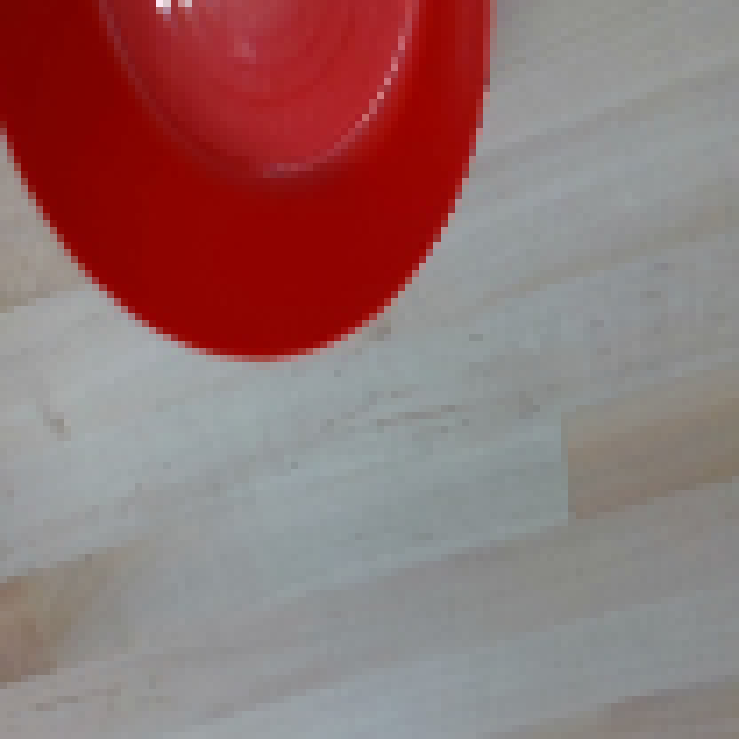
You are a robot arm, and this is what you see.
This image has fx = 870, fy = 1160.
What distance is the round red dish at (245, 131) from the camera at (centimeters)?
26.1
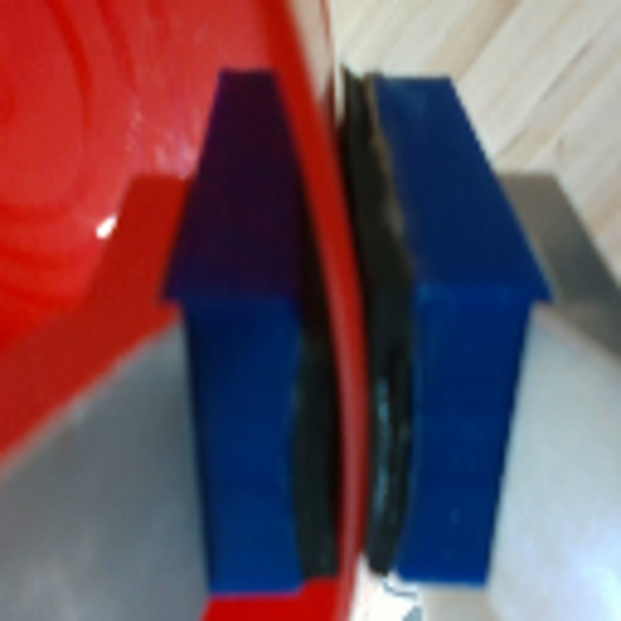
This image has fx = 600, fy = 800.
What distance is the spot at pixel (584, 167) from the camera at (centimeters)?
62.4
